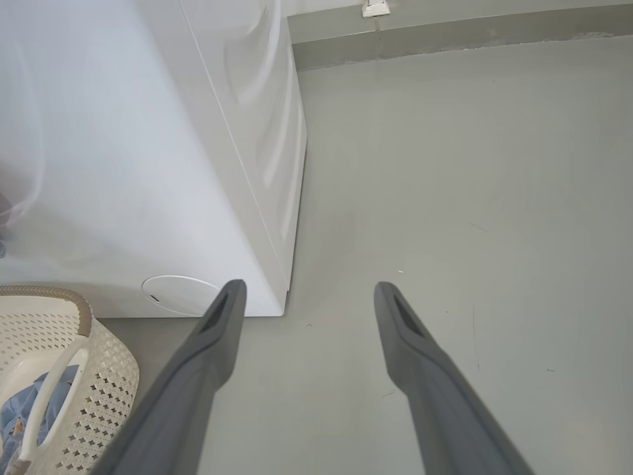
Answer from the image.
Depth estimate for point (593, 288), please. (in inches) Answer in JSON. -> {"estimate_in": 15.5}
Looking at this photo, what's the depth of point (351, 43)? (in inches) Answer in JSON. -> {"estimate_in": 30.5}
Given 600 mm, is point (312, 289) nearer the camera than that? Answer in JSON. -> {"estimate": true}
